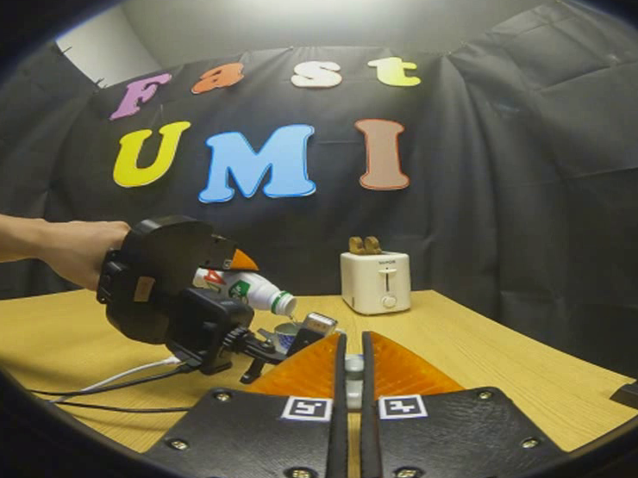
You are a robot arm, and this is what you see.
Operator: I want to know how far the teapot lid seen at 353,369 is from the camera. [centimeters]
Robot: 10.1 centimetres
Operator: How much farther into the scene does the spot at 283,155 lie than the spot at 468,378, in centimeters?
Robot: 52.6 centimetres
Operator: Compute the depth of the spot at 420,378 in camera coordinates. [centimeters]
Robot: 8.2 centimetres
